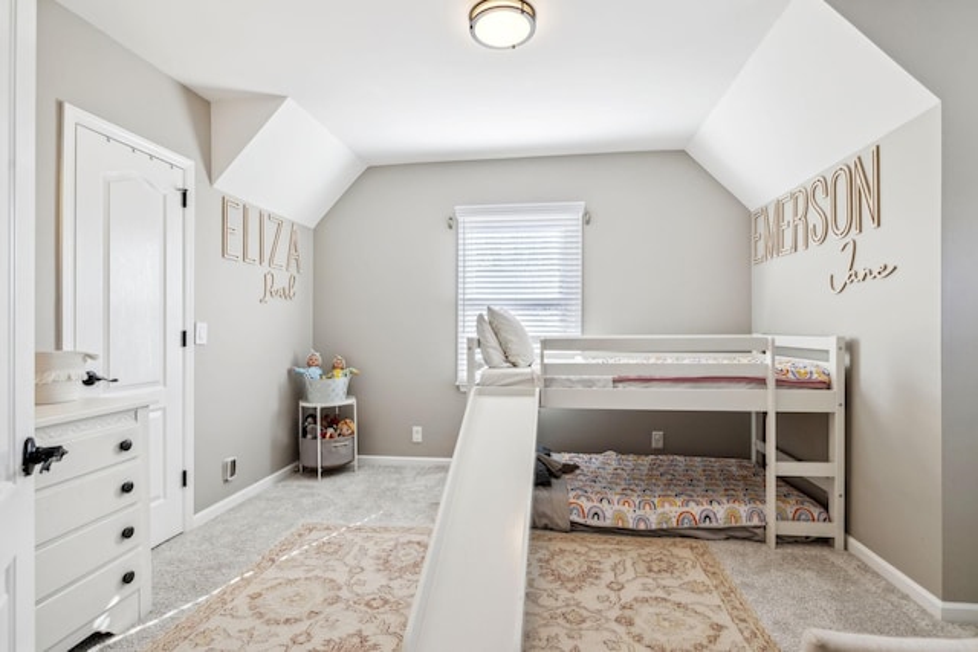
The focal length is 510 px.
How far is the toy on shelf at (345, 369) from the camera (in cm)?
396.3
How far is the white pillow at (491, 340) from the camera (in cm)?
299.8
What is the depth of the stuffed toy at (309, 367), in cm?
385.4
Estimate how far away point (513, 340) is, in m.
3.031
